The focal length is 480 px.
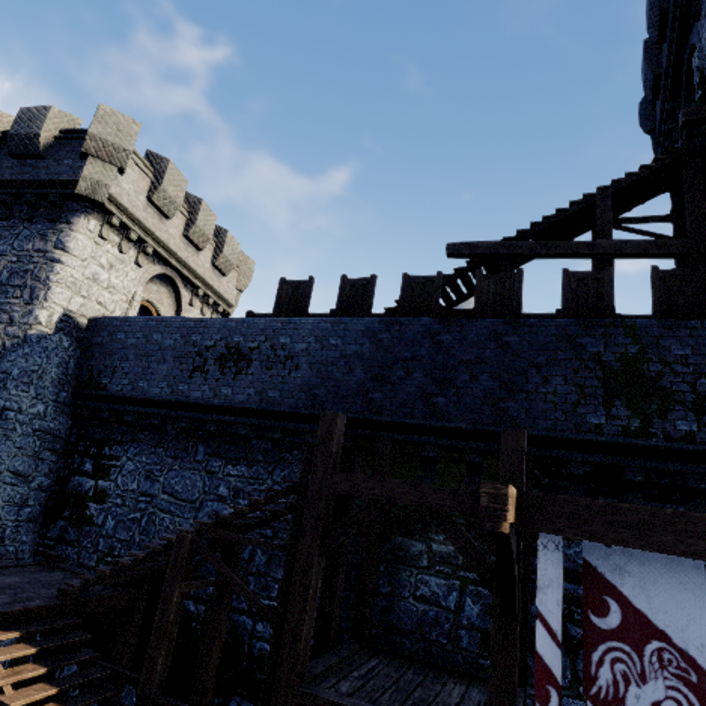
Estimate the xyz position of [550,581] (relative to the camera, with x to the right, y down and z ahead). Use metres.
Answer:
(2.03, 2.34, 5.07)

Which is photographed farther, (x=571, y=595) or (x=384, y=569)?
(x=384, y=569)

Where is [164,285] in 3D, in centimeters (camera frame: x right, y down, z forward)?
(-803, -295, 2048)

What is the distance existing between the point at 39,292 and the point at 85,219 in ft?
9.19

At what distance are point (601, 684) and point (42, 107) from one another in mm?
20601

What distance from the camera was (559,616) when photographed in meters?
5.02

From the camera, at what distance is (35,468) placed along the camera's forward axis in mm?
13949

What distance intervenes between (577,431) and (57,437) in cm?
1432

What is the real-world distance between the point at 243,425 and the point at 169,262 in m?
9.88

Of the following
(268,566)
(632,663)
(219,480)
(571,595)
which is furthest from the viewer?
(219,480)

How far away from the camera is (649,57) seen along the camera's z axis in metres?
16.8

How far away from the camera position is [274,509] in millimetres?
9582

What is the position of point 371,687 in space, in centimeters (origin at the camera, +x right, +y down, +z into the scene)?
(29, 530, 796)

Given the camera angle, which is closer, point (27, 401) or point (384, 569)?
point (384, 569)

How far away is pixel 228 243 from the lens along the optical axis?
22.6 metres

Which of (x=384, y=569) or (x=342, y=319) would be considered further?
(x=342, y=319)

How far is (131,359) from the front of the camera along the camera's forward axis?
48.6 feet

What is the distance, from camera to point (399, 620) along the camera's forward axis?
33.9ft

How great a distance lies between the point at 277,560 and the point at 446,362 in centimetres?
617

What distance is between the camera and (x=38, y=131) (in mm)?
15639

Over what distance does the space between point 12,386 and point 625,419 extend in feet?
51.0

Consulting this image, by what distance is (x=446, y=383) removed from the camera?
11.0 m

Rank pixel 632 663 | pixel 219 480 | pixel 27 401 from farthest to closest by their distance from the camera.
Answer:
pixel 27 401 → pixel 219 480 → pixel 632 663
